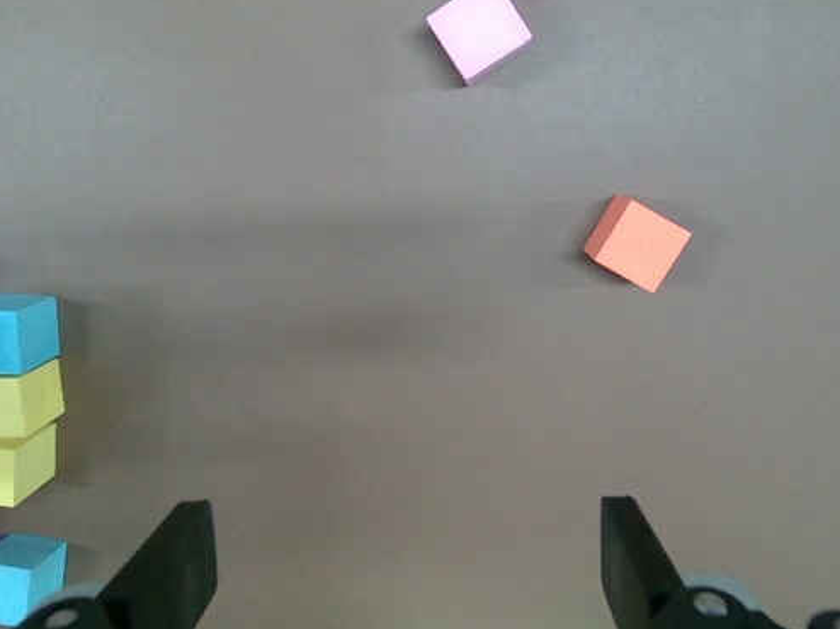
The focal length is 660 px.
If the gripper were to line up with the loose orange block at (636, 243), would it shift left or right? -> right
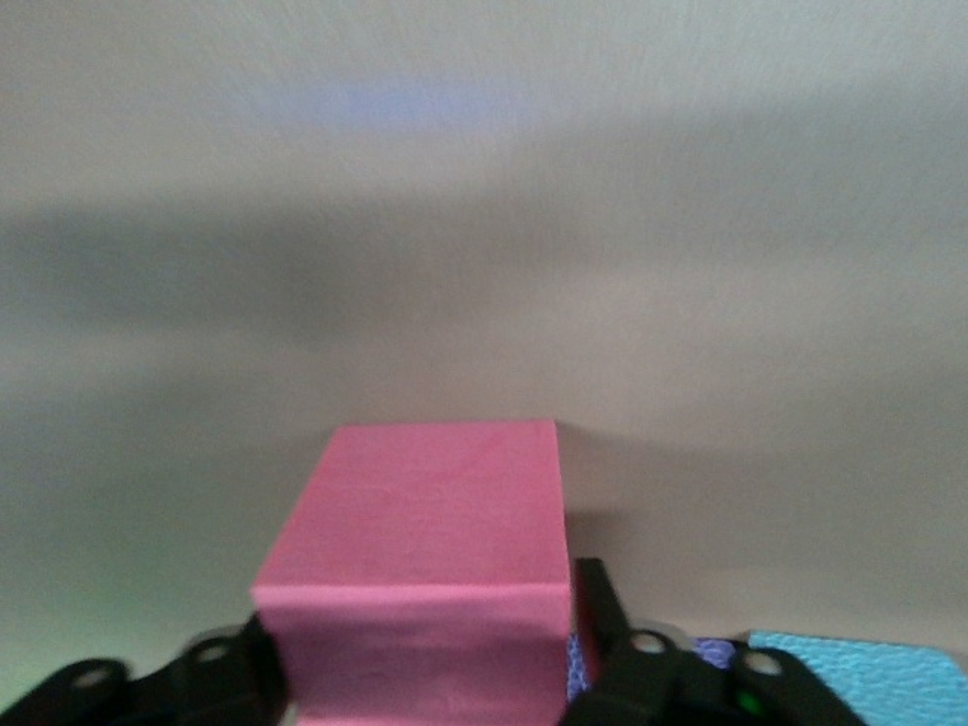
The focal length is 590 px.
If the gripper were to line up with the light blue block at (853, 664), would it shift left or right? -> right
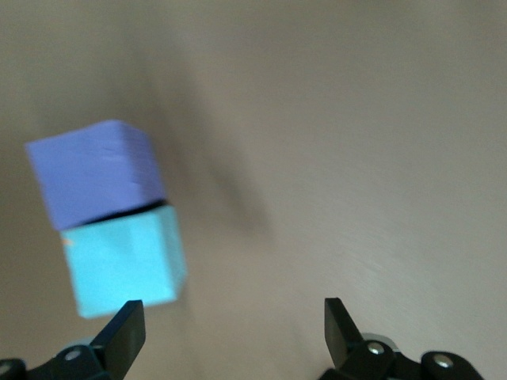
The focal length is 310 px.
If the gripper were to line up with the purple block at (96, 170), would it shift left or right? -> left
